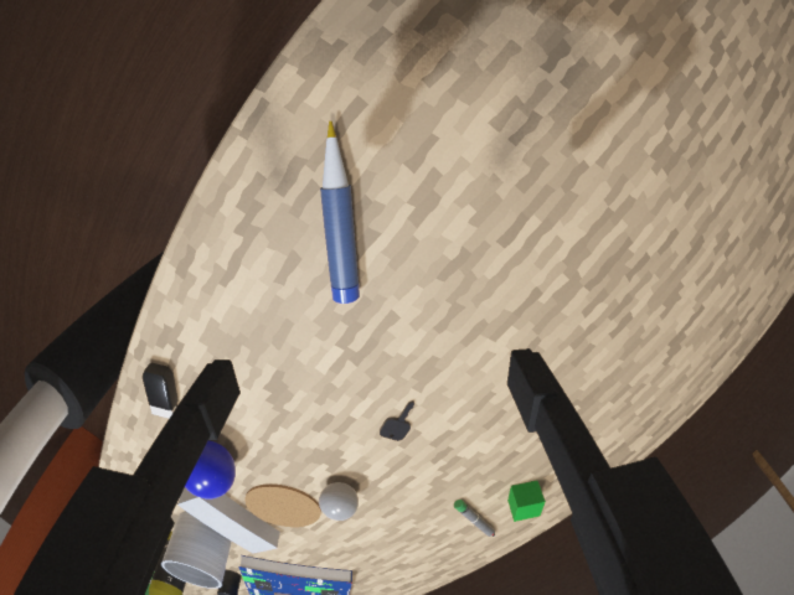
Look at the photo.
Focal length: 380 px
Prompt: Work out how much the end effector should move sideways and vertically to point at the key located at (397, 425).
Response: Right: 13 millimetres; down: 145 millimetres

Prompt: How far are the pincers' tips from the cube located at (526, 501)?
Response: Approximately 322 millimetres

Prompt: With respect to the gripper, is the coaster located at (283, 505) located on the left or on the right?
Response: Left

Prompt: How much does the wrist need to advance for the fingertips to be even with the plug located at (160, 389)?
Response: Approximately 113 millimetres

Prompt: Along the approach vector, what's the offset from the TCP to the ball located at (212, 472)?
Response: Approximately 92 millimetres

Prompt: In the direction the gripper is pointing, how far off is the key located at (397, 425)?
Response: Approximately 135 millimetres

